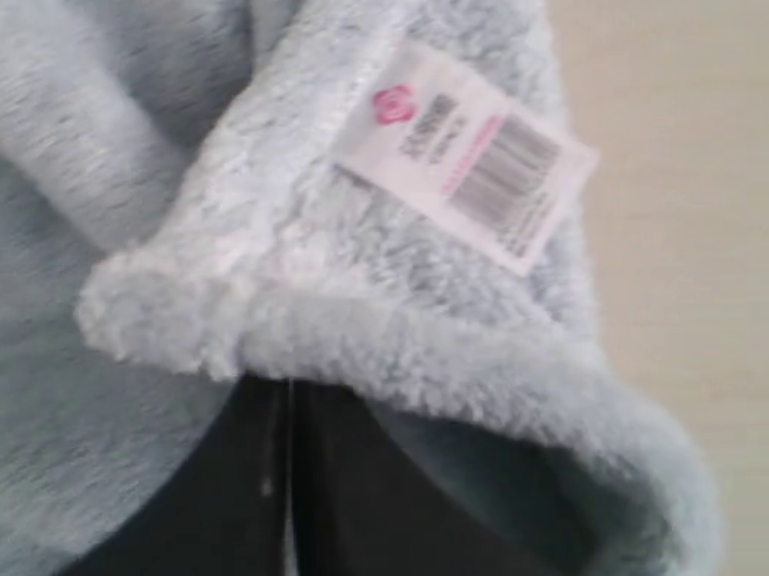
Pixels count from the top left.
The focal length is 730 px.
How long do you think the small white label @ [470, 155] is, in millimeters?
Approximately 43 mm.
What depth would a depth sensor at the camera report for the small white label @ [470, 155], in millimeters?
Approximately 142 mm.
